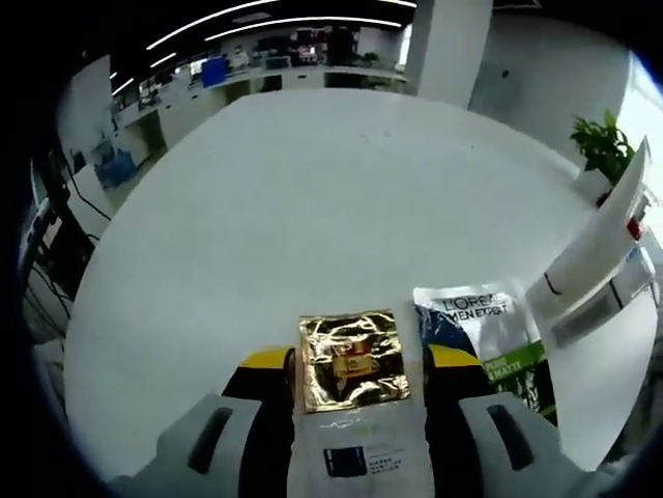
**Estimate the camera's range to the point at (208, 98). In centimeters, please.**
About 143.5 centimeters.

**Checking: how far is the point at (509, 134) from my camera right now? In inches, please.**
24.3 inches, roughly.

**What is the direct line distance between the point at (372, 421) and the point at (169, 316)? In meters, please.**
roughly 0.170 meters

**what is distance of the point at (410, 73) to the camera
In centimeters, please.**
Somewhere near 186.1 centimeters.

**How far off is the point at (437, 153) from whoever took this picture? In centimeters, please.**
Approximately 32.3 centimeters.

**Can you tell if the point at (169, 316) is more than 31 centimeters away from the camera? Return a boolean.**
False

